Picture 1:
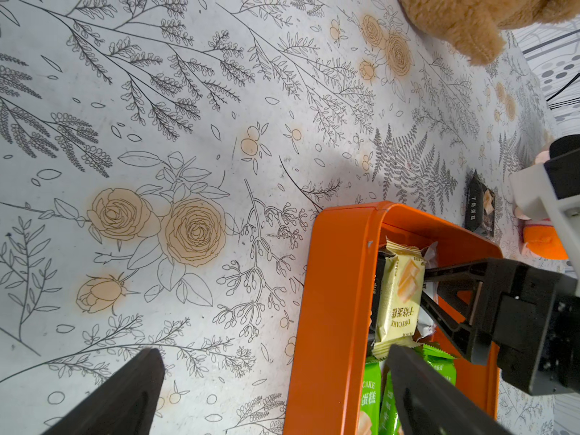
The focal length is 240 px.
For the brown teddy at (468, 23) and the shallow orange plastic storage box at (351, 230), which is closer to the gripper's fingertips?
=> The shallow orange plastic storage box
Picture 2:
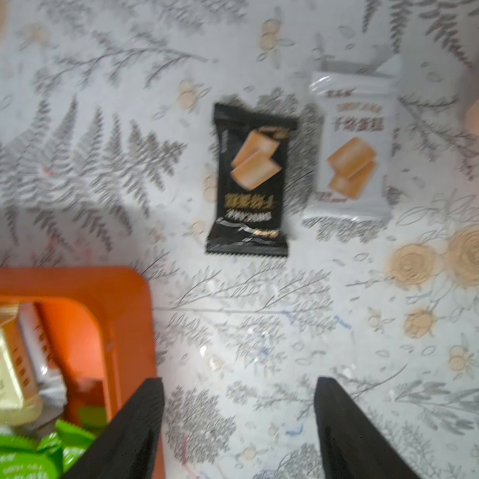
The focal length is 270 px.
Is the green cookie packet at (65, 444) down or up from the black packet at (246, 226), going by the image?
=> Down
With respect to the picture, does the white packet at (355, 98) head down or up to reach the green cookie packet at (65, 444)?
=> Down
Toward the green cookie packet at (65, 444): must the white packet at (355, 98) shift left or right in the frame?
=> Left
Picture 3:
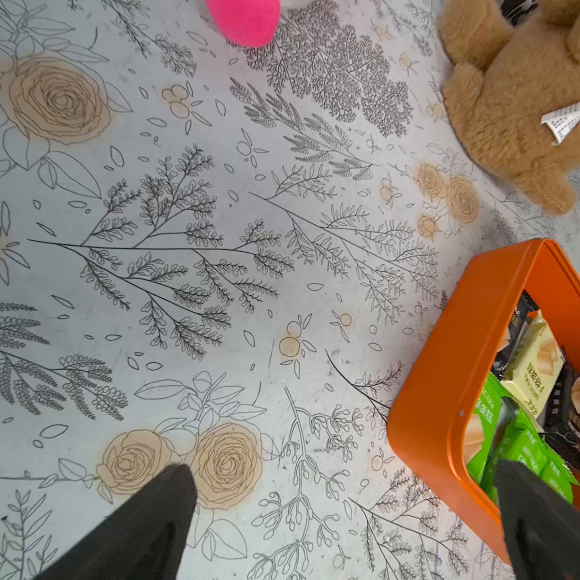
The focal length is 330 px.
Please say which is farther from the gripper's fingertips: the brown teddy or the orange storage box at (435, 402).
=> The brown teddy
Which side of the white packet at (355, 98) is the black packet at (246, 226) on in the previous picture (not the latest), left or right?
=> Left
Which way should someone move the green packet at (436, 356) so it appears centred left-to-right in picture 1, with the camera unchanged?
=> Left
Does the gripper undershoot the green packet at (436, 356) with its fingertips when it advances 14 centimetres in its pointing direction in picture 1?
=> Nope
